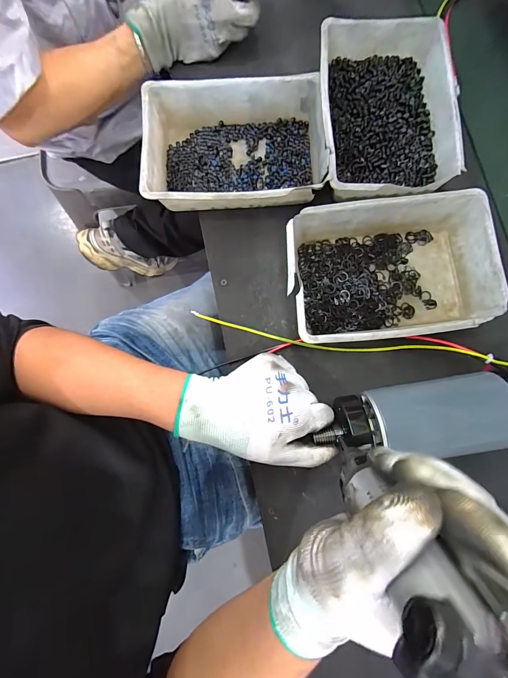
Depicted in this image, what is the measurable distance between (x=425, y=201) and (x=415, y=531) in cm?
32.5

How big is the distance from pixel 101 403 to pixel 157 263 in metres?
0.693

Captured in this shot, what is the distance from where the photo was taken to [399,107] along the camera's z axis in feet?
1.298

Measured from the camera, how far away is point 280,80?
371 mm

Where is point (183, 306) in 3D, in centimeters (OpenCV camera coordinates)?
(-12.7, -5.8, 57.1)

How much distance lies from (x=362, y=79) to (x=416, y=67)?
0.226ft

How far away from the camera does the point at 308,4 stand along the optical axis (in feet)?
1.494

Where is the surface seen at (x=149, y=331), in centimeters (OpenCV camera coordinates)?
(-17.4, -1.2, 52.7)

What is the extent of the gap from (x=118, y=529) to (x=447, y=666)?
281 millimetres

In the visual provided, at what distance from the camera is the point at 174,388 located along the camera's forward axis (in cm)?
31.1

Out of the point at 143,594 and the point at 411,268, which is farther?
the point at 411,268

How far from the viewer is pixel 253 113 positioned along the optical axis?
40.1cm

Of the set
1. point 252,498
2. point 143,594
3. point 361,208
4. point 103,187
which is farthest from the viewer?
point 103,187

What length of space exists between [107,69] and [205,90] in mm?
145

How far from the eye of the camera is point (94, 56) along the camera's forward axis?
1.306 ft

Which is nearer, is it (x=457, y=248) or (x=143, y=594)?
(x=143, y=594)

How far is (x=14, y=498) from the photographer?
0.751 feet

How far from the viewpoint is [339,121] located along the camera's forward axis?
0.394m

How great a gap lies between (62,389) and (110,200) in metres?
0.622

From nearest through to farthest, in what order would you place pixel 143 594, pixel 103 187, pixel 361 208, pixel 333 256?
1. pixel 143 594
2. pixel 361 208
3. pixel 333 256
4. pixel 103 187

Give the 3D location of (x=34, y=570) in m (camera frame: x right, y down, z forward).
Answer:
(-0.154, 0.163, 0.219)

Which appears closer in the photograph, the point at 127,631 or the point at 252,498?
the point at 127,631

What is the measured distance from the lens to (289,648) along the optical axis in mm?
185
